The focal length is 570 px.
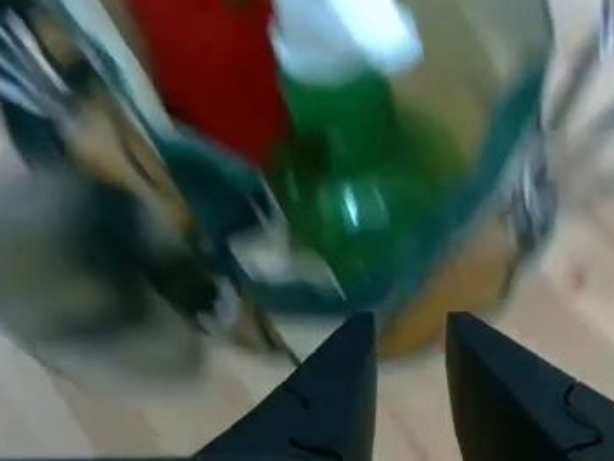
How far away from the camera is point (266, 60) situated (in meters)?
0.209

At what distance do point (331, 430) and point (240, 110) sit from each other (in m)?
0.175

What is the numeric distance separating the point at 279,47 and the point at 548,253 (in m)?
0.160

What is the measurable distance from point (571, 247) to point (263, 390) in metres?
0.152

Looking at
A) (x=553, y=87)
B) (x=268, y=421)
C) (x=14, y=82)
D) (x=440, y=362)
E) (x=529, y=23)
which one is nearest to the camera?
(x=268, y=421)

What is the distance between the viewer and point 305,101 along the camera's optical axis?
161mm

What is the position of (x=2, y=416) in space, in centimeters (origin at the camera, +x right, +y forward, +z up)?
(-14.1, 27.6, -8.7)

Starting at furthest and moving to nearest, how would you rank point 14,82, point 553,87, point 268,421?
point 553,87 → point 14,82 → point 268,421

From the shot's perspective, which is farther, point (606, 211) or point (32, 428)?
point (32, 428)

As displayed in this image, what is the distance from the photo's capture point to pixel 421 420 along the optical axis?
0.772ft

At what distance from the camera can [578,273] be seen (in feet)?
0.786

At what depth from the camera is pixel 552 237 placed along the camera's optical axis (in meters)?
0.247

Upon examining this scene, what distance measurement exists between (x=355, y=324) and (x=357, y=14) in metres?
0.072

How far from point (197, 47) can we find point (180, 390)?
0.488ft

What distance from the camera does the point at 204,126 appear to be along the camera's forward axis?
0.228 m

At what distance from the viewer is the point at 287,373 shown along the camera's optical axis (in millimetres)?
254

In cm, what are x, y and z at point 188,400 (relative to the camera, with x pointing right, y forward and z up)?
(-5.3, 26.0, -7.7)

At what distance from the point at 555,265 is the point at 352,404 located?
204 millimetres

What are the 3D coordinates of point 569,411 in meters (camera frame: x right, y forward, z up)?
(0.032, 0.065, -0.022)

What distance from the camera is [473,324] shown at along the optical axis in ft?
0.318

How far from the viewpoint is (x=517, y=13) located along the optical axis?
5.25 inches
